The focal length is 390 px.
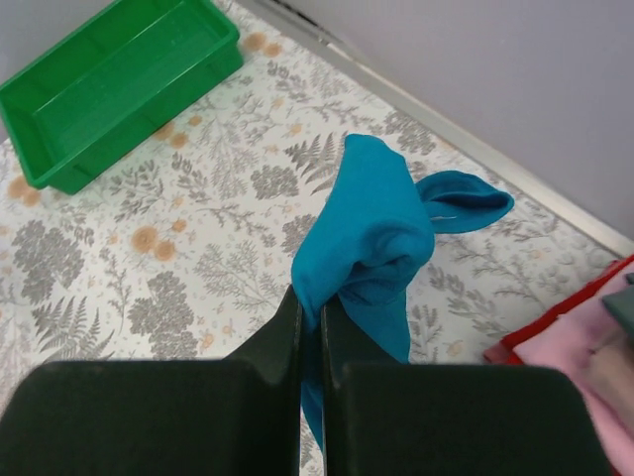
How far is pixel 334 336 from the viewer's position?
92mm

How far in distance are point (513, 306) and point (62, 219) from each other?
62.8 centimetres

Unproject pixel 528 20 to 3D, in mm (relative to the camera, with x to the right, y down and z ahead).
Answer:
(176, -185, 321)

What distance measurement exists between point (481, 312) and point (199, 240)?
1.166 ft

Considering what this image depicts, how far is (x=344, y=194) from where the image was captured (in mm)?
141

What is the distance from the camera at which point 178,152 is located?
578mm

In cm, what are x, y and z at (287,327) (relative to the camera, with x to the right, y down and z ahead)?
(-0.7, 2.2, 9.9)

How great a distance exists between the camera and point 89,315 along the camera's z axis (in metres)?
0.517

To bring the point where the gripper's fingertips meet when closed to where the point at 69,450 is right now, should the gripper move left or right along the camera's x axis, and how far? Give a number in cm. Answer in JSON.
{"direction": "left", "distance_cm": 1.7}

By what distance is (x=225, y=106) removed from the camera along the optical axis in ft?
1.927

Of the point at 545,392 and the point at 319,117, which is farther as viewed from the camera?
the point at 319,117

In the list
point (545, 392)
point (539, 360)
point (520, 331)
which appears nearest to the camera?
point (545, 392)

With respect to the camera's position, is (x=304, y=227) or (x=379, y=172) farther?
(x=304, y=227)

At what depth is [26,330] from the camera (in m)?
0.533

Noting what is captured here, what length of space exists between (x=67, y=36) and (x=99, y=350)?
1.699 feet

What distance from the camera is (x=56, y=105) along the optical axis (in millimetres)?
678

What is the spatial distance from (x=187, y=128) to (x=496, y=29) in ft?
1.421

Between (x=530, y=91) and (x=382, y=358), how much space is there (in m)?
0.389

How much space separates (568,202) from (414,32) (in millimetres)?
259

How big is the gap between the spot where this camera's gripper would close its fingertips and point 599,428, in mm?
216

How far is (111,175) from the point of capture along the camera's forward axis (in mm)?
595

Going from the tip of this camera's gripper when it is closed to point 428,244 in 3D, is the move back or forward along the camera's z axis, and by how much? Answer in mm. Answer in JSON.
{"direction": "back", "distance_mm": 23}

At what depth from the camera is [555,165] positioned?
41.7 cm

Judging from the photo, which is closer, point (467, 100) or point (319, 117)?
point (467, 100)

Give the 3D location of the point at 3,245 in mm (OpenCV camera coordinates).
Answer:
(-488, 5, 597)

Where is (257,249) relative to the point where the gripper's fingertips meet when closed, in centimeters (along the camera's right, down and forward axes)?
(-7.5, -1.0, 34.4)

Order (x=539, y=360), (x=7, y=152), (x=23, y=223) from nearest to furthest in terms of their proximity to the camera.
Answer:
(x=539, y=360) → (x=23, y=223) → (x=7, y=152)
